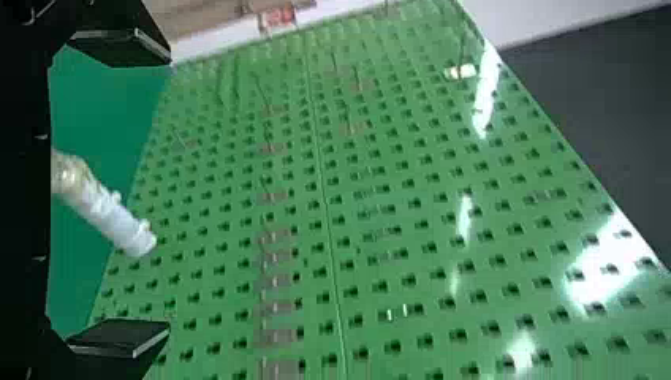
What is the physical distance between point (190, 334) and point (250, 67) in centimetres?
82.1

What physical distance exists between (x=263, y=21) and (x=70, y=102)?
0.999 meters

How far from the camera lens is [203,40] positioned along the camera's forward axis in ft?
5.080

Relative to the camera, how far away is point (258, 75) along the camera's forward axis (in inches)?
41.47

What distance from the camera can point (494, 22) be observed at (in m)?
1.426

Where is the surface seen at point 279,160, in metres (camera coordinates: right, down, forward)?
(-0.137, -0.077, 0.810)

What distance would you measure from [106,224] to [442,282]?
48.4 centimetres

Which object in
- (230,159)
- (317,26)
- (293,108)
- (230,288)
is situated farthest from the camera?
(317,26)

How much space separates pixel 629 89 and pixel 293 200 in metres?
1.064

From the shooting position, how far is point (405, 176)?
2.305 feet

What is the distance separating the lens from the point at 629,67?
42.23 inches

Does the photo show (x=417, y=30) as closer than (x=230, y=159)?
No

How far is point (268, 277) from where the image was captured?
63.4 cm

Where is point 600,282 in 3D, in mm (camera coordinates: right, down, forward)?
(396, 135, 508)

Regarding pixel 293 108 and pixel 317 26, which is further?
pixel 317 26

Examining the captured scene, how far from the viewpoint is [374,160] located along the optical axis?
2.447 ft

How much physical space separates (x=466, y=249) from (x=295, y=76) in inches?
27.46

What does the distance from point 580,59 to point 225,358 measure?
1.371 meters

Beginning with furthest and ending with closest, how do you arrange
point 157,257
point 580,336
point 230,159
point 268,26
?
1. point 268,26
2. point 230,159
3. point 157,257
4. point 580,336

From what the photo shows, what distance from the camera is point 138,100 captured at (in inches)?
39.27

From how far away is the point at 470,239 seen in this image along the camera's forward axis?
59.2 cm

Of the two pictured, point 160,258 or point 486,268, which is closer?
point 486,268

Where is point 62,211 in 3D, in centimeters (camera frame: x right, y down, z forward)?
(-54.5, 3.6, 67.0)
